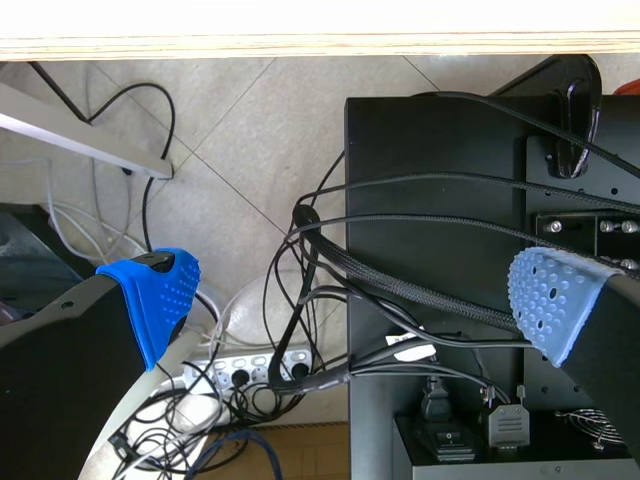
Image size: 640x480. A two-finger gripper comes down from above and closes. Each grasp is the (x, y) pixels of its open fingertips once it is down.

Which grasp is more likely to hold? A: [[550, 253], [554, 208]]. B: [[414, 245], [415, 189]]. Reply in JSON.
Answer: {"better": "B", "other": "slips"}

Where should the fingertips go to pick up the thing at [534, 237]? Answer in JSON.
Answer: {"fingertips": [[414, 234], [417, 200]]}

